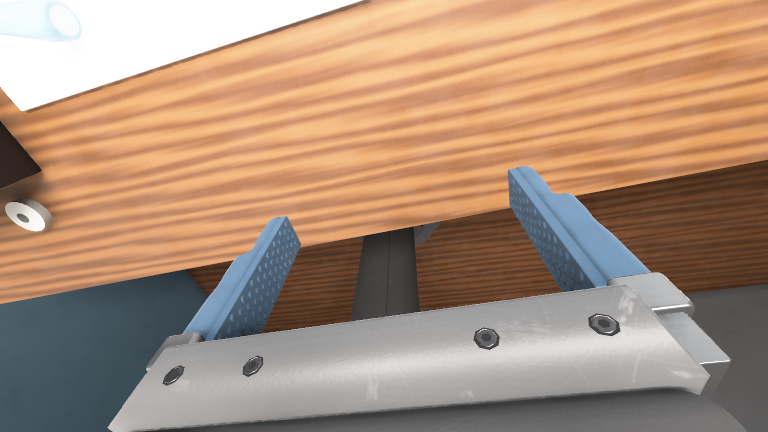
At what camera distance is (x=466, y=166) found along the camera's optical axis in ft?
1.24

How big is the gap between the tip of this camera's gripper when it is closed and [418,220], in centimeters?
27.5

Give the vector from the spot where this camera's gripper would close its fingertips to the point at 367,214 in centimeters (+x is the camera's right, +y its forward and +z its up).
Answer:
(-2.9, 26.9, -0.1)

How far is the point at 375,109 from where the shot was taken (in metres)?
0.35

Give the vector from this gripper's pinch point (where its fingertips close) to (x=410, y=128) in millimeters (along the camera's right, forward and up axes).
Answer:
(26, 202, 100)

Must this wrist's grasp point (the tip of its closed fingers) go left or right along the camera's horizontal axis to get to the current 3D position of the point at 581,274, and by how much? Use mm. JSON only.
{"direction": "right", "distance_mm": 48}

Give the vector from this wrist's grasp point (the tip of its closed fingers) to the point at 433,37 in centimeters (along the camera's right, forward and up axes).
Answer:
(4.4, 15.2, 17.7)

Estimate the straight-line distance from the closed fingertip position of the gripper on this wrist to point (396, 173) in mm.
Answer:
240

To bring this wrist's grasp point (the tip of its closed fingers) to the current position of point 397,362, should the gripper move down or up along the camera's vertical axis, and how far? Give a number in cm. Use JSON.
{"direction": "down", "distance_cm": 3.1}

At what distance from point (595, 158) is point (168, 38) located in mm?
493

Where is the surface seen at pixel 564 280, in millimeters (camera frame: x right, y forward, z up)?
(56, 95, -20)

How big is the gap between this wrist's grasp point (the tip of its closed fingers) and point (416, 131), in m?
0.23

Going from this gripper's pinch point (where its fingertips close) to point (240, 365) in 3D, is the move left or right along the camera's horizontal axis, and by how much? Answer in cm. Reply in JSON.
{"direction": "left", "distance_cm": 3.8}

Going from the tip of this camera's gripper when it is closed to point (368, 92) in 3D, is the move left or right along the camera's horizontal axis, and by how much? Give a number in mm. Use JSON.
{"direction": "left", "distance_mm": 23}

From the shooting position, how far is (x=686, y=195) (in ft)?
3.91

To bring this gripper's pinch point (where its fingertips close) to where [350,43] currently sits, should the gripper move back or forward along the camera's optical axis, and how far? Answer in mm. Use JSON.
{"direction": "forward", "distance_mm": 158}

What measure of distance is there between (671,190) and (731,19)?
119.9 centimetres

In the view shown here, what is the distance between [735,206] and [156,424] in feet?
6.06

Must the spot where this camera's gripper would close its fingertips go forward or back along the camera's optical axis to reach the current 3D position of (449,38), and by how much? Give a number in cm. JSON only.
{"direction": "forward", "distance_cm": 15.2}

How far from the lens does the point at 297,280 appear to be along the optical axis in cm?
153.5
